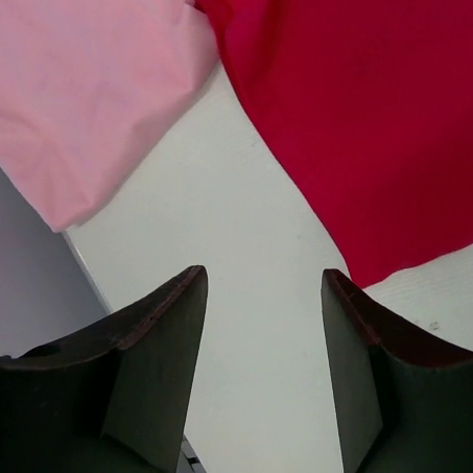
1. Give the along-axis distance from the fingertip plane to the soft pale pink t-shirt near column 75, row 66. (in centimeters) Roughly is fine. Reply in plain English.
About 23 cm, forward only.
2. Exercise: find the lateral displacement from the fingertips to the soft pale pink t-shirt near column 75, row 66. (in centimeters) Roughly is fine. Reply in plain English.
16 cm to the left, more or less.
